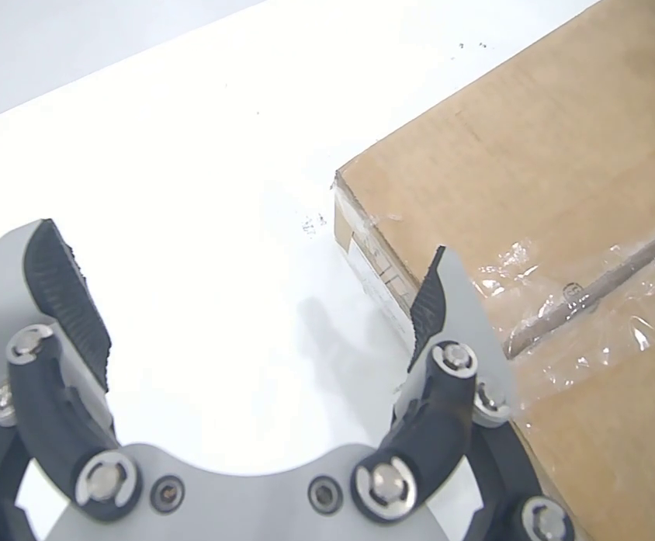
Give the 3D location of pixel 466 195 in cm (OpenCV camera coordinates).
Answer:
(7.1, -3.9, 20.4)

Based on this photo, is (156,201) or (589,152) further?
(156,201)

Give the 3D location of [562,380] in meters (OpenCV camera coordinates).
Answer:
(0.105, 0.049, 0.191)

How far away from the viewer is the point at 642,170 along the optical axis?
0.207 metres

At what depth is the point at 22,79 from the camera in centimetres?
107.2

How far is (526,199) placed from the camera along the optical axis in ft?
0.670

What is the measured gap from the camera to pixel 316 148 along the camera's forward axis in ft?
1.249

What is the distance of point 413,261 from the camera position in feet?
0.655

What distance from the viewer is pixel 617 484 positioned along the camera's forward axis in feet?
0.612

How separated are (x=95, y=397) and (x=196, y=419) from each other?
293mm

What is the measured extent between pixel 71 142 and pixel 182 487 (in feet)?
1.512

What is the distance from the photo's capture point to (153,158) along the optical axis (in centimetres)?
37.7

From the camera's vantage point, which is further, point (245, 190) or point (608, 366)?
point (245, 190)

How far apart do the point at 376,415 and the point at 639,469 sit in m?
0.193

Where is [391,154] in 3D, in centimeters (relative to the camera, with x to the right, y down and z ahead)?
(3.5, -6.3, 20.7)

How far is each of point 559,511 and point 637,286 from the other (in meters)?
0.162

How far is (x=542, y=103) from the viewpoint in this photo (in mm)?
211

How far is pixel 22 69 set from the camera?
1078mm

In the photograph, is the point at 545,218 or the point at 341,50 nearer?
the point at 545,218

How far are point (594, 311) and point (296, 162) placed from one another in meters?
0.272

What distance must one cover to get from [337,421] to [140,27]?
4.594 feet
